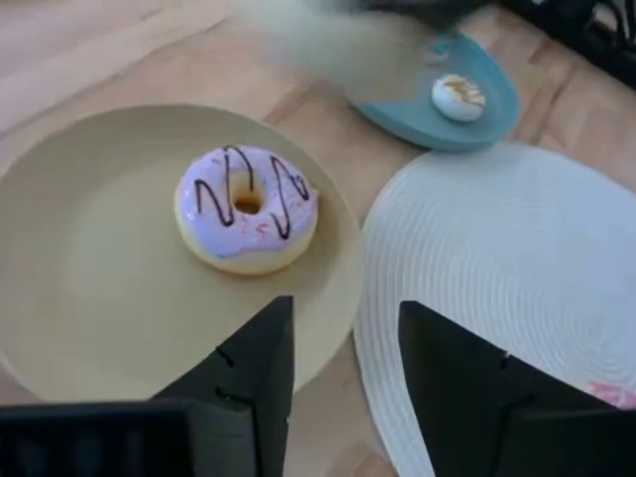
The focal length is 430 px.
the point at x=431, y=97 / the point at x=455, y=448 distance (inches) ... 15
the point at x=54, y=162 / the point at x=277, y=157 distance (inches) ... 5
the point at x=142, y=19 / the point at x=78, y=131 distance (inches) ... 6
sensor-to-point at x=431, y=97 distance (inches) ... 16
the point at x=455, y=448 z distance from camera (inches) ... 3
